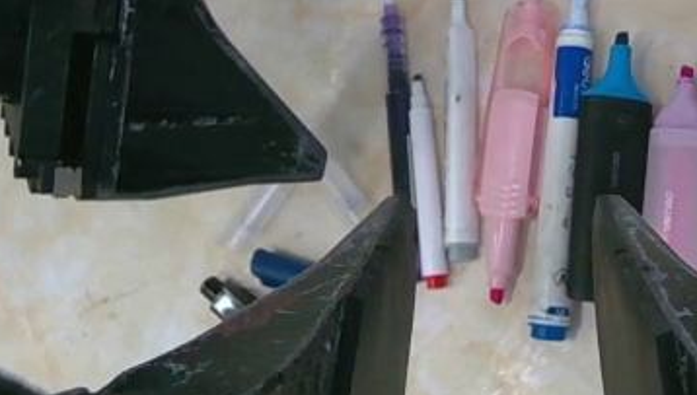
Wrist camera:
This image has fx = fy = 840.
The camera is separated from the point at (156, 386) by 7.5 cm.
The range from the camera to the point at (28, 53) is 24.6 cm.
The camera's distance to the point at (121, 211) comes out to 41.0 cm.
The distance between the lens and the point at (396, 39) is 35.1 cm.
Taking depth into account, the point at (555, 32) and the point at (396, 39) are 6.8 cm apart.
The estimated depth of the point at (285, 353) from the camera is 8.5 cm.
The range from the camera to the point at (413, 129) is 34.0 cm.
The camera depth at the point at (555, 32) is 32.0 cm.
